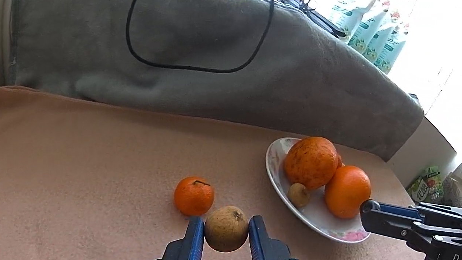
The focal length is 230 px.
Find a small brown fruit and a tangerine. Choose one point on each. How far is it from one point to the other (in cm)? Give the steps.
Small brown fruit: pixel (226, 225), depth ≈ 11.4 cm
Tangerine: pixel (348, 187), depth ≈ 24.5 cm
Offset across the image ≈ 14.8 cm
Depth offset = 24.5 - 11.4 = 13.1 cm
Straight-line distance = √(offset across the image² + depth offset²) = √(14.8² + 13.1²) = 19.8 cm
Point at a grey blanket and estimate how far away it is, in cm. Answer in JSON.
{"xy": [305, 83], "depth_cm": 28.5}
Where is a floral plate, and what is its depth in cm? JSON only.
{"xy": [350, 231], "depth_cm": 23.9}
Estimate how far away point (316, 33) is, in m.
0.252
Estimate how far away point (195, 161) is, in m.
0.260
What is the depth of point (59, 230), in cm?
14.3
